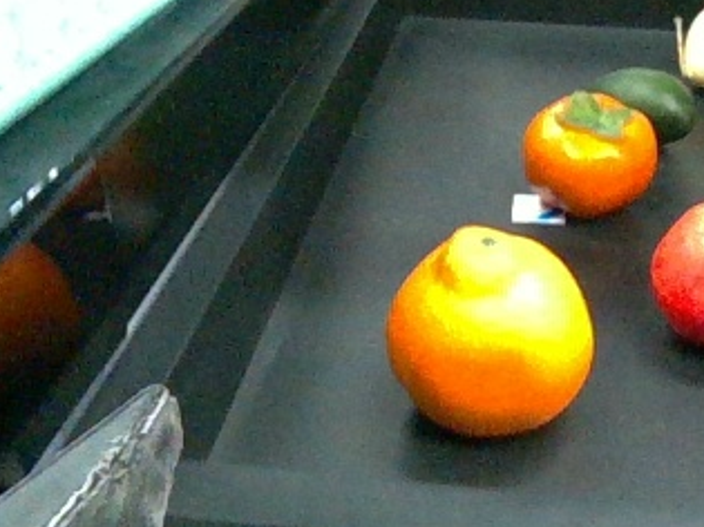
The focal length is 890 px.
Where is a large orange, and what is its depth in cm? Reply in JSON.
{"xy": [492, 329], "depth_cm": 38.3}
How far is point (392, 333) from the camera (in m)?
0.408
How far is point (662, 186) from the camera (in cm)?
65.5
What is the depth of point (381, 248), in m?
0.561
